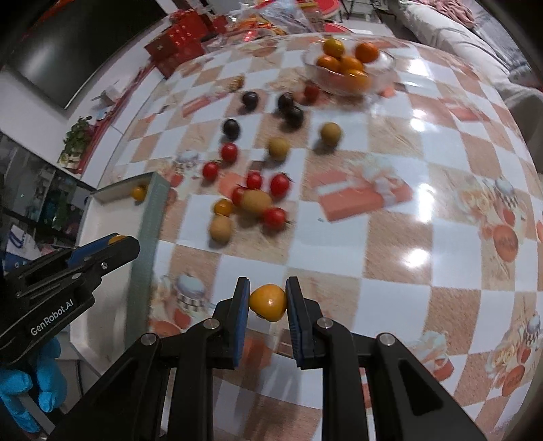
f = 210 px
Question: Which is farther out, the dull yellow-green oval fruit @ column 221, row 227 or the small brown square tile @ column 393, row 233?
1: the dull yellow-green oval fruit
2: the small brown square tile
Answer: 1: the dull yellow-green oval fruit

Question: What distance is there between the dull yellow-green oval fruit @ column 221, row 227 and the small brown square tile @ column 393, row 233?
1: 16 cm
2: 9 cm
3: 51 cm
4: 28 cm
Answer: 1: 16 cm

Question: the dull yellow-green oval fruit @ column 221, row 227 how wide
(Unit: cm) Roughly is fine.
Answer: 2 cm

